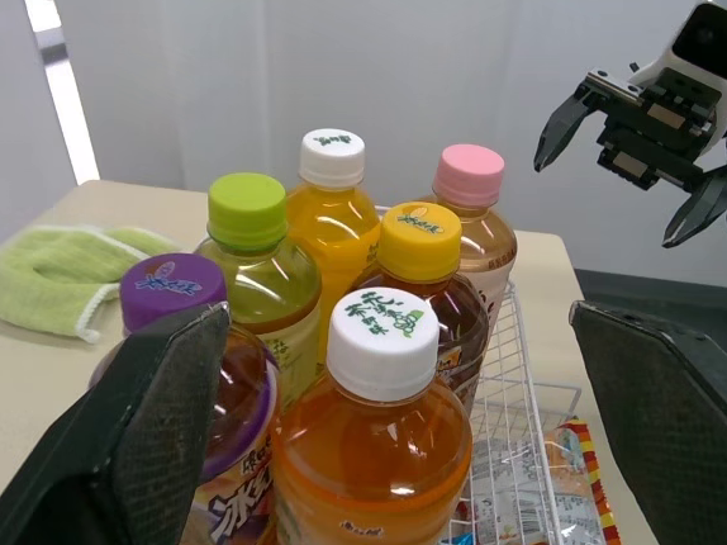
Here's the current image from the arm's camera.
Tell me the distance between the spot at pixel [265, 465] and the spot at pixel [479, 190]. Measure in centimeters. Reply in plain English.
Roughly 15 centimetres.
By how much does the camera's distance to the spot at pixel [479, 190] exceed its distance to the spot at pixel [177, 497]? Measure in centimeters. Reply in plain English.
16 centimetres, approximately.
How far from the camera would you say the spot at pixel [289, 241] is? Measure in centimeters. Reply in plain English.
I'd estimate 22 centimetres.
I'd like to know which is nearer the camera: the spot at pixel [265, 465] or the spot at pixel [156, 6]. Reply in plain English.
The spot at pixel [265, 465] sits closer.
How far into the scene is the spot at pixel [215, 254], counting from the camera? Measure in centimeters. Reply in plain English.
The camera is 20 centimetres from the spot at pixel [215, 254].
